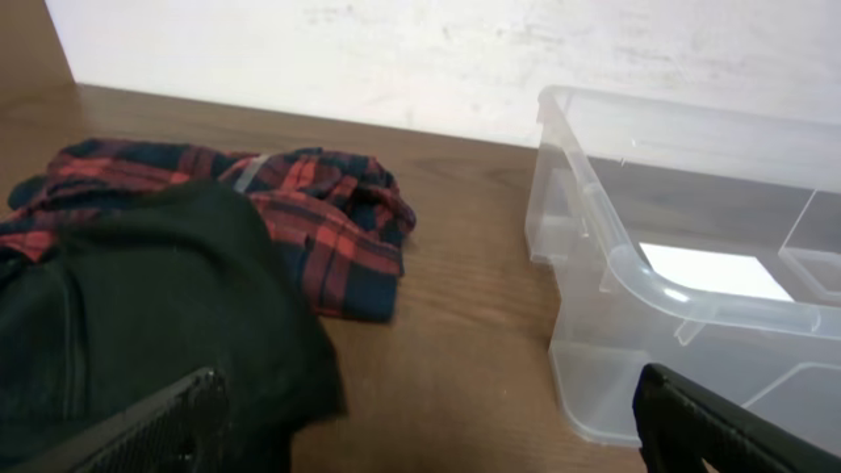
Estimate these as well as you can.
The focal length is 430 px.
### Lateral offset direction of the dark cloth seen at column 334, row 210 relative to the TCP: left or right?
left

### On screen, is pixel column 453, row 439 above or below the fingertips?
below

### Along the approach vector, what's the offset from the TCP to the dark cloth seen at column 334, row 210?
21.8 cm

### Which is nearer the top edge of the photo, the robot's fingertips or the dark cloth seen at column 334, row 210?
the dark cloth seen at column 334, row 210

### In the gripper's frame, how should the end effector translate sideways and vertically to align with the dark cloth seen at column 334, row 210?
left: 6.5 cm, down: 4.8 cm

